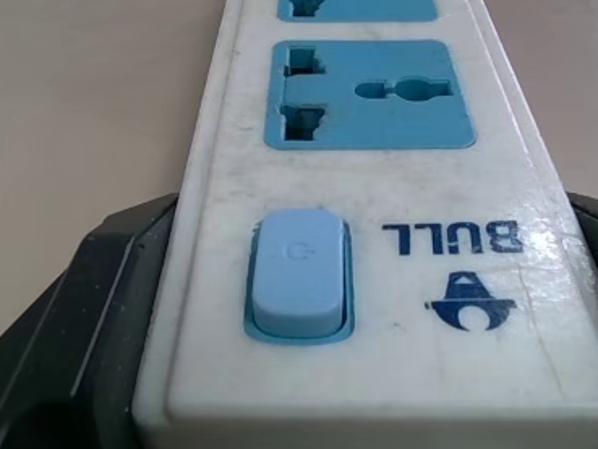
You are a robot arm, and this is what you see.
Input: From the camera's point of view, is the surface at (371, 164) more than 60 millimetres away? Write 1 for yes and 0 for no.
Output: 1
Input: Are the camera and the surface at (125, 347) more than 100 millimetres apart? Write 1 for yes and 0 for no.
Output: 0
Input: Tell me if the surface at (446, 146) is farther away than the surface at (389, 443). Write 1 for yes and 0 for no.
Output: 1
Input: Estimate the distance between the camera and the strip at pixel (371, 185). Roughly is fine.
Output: 91 millimetres
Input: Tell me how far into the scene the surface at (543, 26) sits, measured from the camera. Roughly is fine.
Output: 183 millimetres
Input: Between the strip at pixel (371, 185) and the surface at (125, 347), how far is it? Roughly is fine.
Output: 40 millimetres
